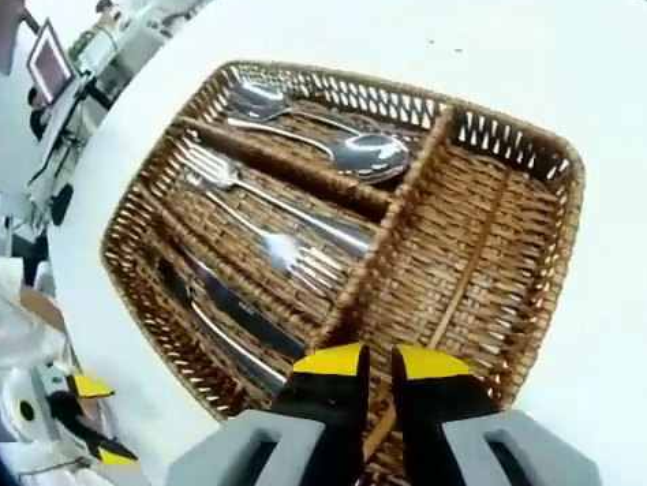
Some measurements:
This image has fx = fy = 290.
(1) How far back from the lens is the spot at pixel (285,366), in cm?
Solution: ~18.1 cm
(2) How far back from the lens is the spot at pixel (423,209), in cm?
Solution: ~18.1 cm
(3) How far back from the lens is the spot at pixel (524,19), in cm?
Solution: ~22.5 cm
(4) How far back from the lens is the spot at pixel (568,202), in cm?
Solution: ~11.6 cm
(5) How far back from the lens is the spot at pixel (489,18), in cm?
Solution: ~24.2 cm
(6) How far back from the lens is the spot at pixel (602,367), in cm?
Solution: ~11.2 cm
